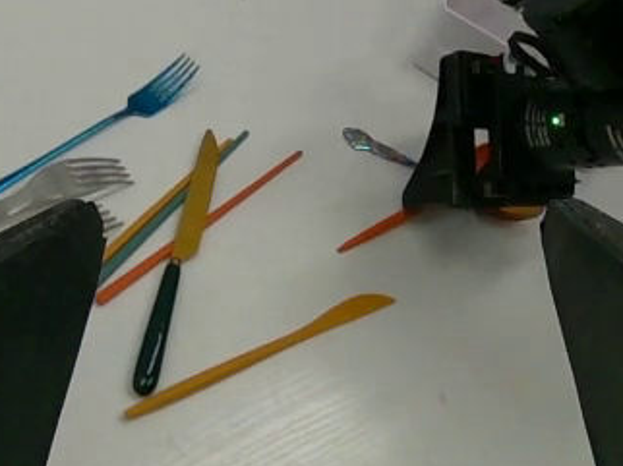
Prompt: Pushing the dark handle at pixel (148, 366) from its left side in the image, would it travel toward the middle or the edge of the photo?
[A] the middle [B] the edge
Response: A

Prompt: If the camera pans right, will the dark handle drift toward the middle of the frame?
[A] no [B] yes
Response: A

